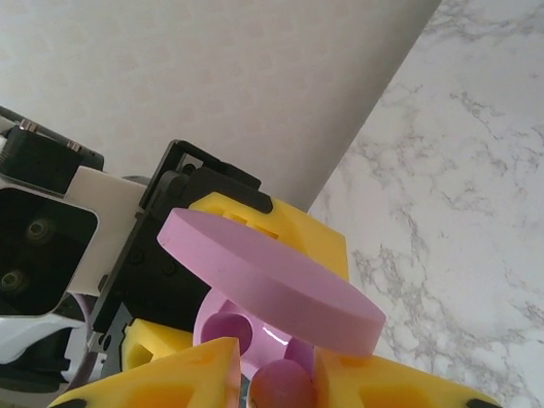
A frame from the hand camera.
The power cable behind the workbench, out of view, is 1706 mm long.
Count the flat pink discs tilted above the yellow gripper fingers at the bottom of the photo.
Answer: There is one flat pink disc.
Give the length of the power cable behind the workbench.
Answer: 1706 mm
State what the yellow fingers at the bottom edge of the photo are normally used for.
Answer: Gripping and holding objects
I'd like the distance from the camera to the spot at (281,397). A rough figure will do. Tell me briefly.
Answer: About 8 cm.
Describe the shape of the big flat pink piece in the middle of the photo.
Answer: It is a thick, round disc seen at an angle.
